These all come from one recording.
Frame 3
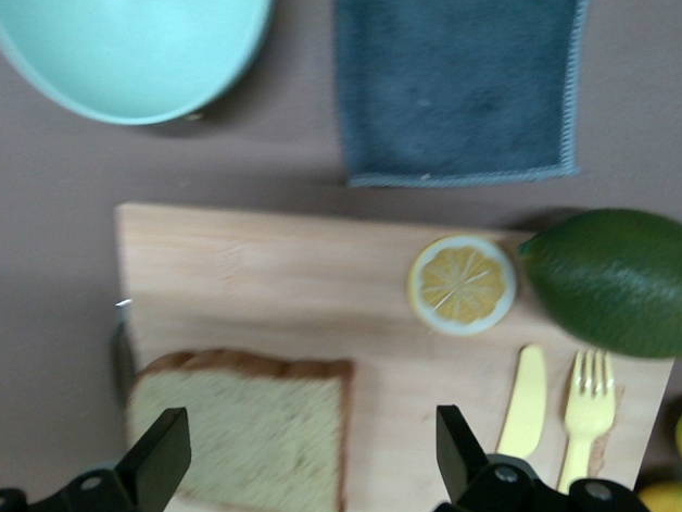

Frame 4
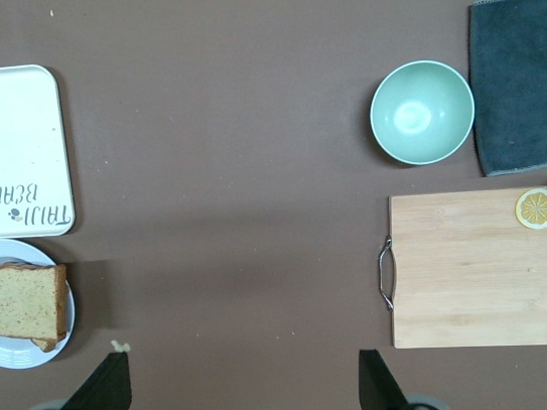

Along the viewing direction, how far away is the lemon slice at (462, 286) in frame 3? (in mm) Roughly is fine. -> about 235mm
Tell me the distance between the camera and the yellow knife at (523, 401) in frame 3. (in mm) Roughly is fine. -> about 250mm
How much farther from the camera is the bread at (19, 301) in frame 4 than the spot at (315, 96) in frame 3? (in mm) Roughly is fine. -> 359mm
